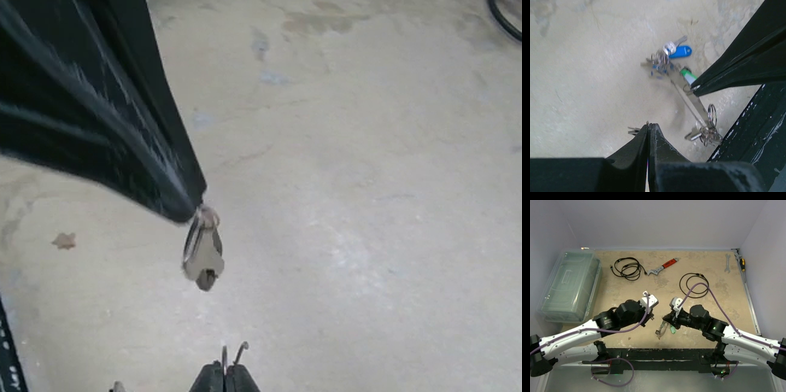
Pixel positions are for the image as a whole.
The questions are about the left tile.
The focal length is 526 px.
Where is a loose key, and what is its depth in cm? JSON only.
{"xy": [204, 255], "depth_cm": 18.0}
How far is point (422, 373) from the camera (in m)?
0.30
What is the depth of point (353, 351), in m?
0.31
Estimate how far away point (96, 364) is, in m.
0.32
